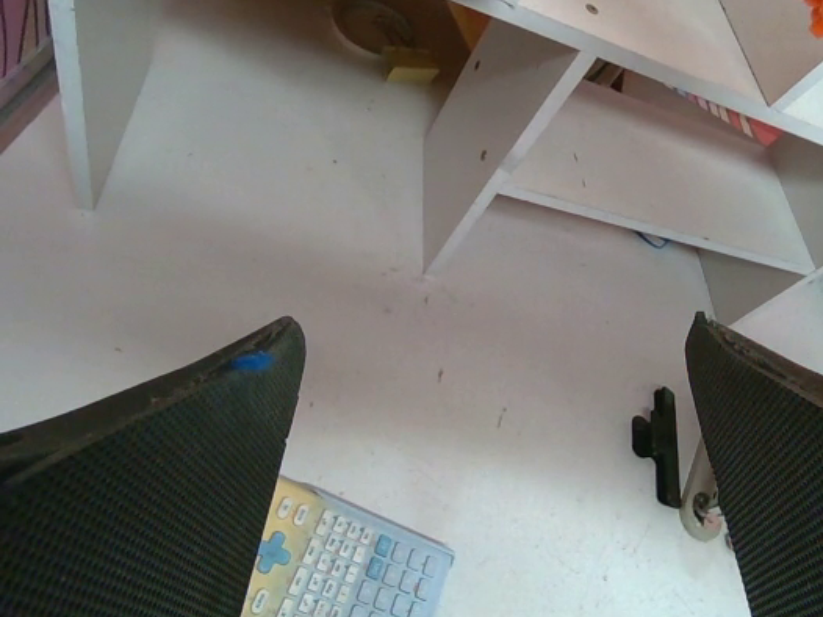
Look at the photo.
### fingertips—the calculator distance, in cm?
26.6 centimeters

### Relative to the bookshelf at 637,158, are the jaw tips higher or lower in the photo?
lower

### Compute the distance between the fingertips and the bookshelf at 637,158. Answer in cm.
38.5 centimeters

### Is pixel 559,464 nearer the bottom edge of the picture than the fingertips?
yes

